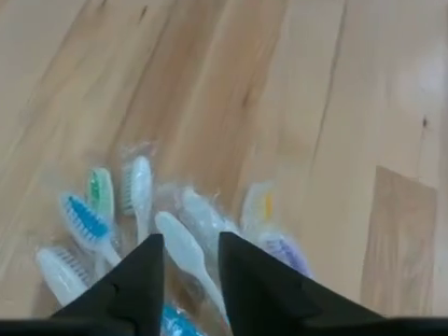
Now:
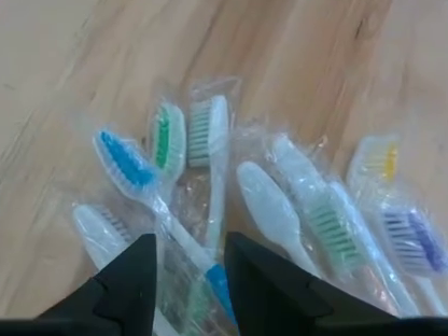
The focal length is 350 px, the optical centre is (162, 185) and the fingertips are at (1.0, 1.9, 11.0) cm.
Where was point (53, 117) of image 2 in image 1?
[5, 181]
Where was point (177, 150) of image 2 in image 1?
[108, 204]
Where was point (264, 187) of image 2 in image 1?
[176, 231]
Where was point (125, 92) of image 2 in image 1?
[66, 156]
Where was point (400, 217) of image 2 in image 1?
[275, 242]
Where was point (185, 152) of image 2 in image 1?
[114, 205]
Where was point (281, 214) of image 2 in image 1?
[191, 250]
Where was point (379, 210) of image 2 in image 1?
[261, 239]
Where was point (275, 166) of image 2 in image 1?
[184, 213]
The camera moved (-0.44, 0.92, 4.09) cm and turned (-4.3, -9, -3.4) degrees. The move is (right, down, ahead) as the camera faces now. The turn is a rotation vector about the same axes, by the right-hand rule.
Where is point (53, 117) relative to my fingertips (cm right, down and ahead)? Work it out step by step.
In image 1: (5, 181)
Lens distortion: small
Corrected for the turn = (5, 181) rotated by (4.3, 9, 3.4) degrees = (68, 148)
Shift in y = 148 − 117 = 31 px
Pixels from centre = 148 − 185 = -37 px
Depth = (focal length × move down − pixels from centre × move ahead) ÷ shift = (350 × 0.92 − (-37) × 4.09) ÷ 31 = (322 − (-151.33)) ÷ 31 = 473.33 ÷ 31 = 15.3 cm
Right of the camera = (x − centre x) × depth ÷ focal length = (53 − 162) × 15.3 ÷ 350 = -4.8 cm
Down from the camera = (y − centre y) × depth ÷ focal length = (117 − 185) × 15.3 ÷ 350 = -3.0 cm
Offset = (right, down, depth) − fingertips = (-4.8, -3.0, 15.3) − (1.0, 1.9, 11.0) = (-5.8, -4.9, 4.3) cm
Would closing now pinch that exact spot? no
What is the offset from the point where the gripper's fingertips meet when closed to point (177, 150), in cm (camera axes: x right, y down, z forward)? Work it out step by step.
In image 1: (108, 204)
Lens distortion: small
Corrected for the turn = (108, 204) rotated by (4.3, 9, 3.4) degrees = (163, 176)
Shift in y = 176 − 150 = 26 px
Pixels from centre = 176 − 185 = -9 px
Depth = (focal length × move down − pixels from centre × move ahead) ÷ shift = (350 × 0.92 − (-9) × 4.09) ÷ 26 = (322 − (-36.81)) ÷ 26 = 358.81 ÷ 26 = 13.8 cm
Right of the camera = (x − centre x) × depth ÷ focal length = (177 − 162) × 13.8 ÷ 350 = 0.6 cm
Down from the camera = (y − centre y) × depth ÷ focal length = (150 − 185) × 13.8 ÷ 350 = -1.4 cm
Offset = (right, down, depth) − fingertips = (0.6, -1.4, 13.8) − (1.0, 1.9, 11.0) = (-0.4, -3.3, 2.8) cm
Would closing now pinch that exact spot? no
